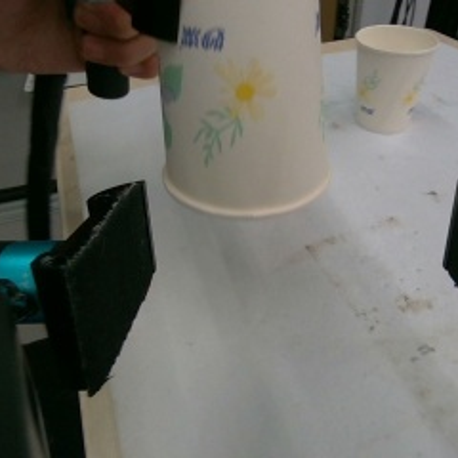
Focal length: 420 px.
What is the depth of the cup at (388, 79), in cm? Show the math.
True span ~ 5.6 cm
Endpoints: (357, 79), (422, 79)
Apparent span = 422 - 357 = 65 px
Distance from the camera = focal length * true span / apparent span = 420 * 5.6 / 65 = 36.2 cm
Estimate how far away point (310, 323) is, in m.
0.240
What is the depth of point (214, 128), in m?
0.139
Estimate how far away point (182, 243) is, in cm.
29.0
